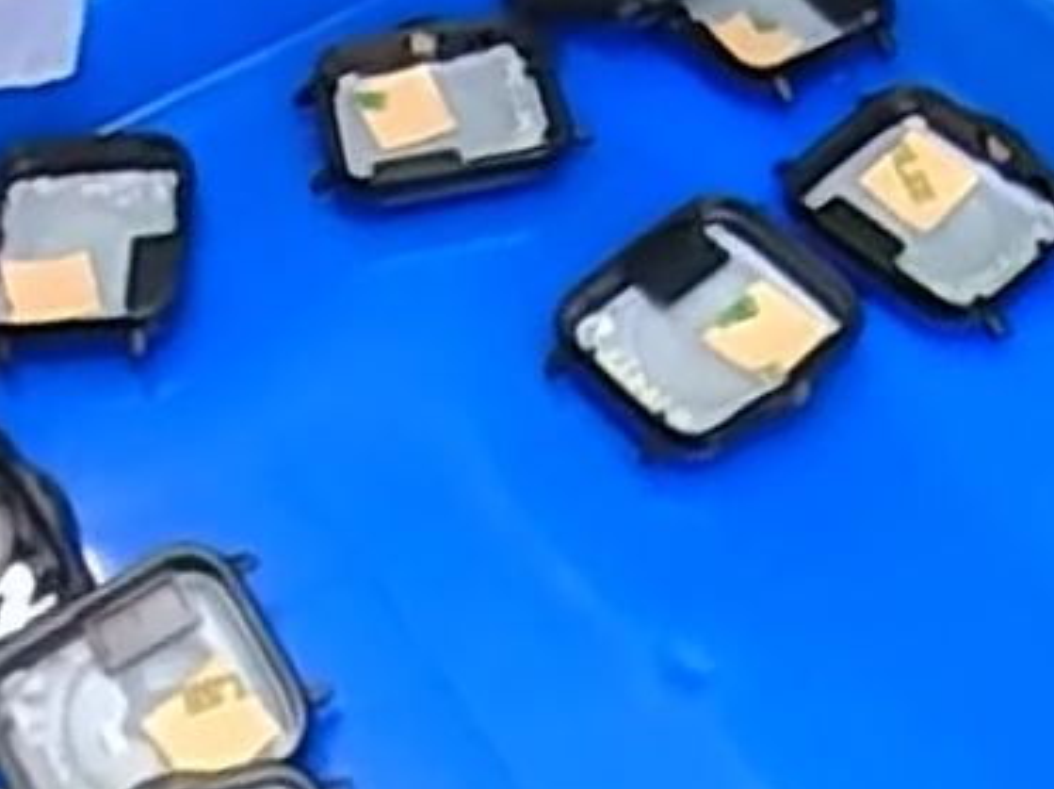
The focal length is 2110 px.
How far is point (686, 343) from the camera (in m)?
0.340
